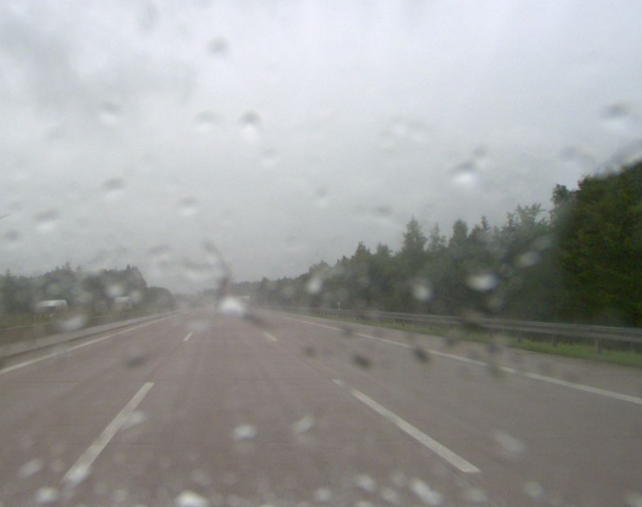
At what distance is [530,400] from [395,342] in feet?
38.8

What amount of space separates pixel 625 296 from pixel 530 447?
35.6 m

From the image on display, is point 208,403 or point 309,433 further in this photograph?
point 208,403

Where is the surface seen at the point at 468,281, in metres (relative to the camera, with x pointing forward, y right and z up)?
(61.79, 13.74, -2.82)

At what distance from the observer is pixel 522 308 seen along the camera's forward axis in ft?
166

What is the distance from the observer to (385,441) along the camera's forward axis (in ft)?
21.0

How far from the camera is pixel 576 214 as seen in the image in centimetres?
4544

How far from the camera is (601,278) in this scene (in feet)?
134

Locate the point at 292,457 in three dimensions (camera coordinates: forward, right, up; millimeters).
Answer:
(5718, -313, -1970)

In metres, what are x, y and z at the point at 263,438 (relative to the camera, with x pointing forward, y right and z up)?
(6.39, -0.68, -2.01)

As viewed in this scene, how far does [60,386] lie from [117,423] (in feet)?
12.6

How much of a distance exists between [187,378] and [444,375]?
4.93 m

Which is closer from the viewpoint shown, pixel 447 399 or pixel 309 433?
pixel 309 433

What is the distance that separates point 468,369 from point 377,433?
6597 millimetres

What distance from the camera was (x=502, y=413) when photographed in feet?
26.9

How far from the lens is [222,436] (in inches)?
253

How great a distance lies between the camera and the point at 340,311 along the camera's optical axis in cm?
4776

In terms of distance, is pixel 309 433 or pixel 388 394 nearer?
pixel 309 433

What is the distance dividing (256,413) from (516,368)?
23.9 ft

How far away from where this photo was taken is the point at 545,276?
5036 centimetres

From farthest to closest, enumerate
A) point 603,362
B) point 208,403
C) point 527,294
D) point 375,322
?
point 527,294, point 375,322, point 603,362, point 208,403

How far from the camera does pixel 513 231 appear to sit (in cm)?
6130

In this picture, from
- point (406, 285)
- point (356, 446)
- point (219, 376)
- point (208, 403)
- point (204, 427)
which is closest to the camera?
point (356, 446)
